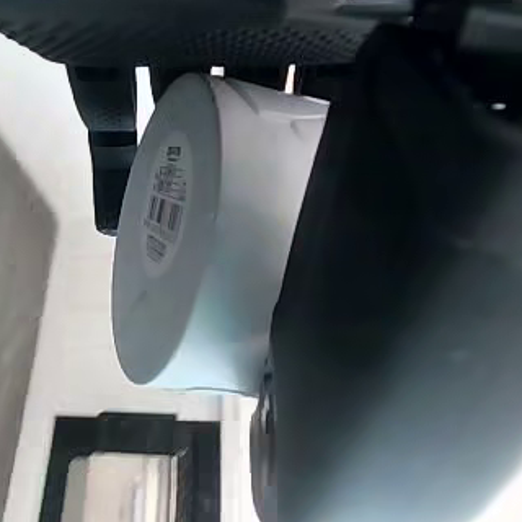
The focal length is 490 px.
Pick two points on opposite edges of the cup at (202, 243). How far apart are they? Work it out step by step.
Real span ~ 5.6 cm
Edge pixels: (167, 388), (243, 82)
Apparent span = sqrt((243 - 167)**2 + (388 - 82)**2) = 315 px
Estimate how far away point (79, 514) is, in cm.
139.1
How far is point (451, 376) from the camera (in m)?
0.050
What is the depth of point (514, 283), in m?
0.045
